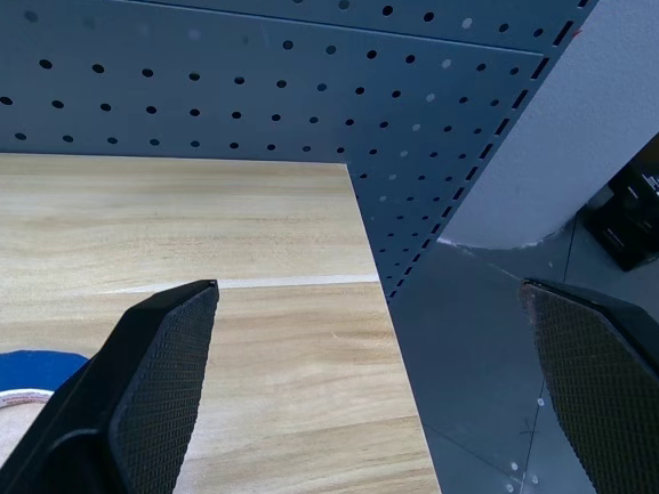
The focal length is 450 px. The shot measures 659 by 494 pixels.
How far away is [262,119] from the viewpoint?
293 mm

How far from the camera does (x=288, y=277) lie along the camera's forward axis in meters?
0.245

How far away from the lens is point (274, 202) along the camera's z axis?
0.290m

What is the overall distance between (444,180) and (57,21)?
0.320 m

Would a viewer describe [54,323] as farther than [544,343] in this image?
Yes

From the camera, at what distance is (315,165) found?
33.4cm

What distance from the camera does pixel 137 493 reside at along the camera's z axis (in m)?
0.062

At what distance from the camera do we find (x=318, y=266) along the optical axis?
257 millimetres

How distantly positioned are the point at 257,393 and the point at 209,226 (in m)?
0.108

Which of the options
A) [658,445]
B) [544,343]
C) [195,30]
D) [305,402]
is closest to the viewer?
[658,445]

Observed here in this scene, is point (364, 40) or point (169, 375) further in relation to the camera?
point (364, 40)

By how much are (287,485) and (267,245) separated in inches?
5.08

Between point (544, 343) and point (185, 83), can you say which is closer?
point (544, 343)

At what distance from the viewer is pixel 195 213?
0.266 metres

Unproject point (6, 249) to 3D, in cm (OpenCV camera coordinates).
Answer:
(-15.9, 0.1, 21.8)

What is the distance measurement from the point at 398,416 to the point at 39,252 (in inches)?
7.57

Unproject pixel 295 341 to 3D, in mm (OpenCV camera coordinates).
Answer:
(-16, 46, 217)

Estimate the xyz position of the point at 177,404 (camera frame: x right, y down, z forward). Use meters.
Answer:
(-0.026, 0.027, 0.077)

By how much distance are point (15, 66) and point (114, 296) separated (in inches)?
5.34

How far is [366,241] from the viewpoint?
0.285 m

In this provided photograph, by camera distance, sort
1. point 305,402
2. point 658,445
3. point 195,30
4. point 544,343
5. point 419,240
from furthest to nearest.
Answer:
point 419,240 → point 195,30 → point 305,402 → point 544,343 → point 658,445

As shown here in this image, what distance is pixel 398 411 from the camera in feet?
0.672

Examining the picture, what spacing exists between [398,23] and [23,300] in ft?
0.801
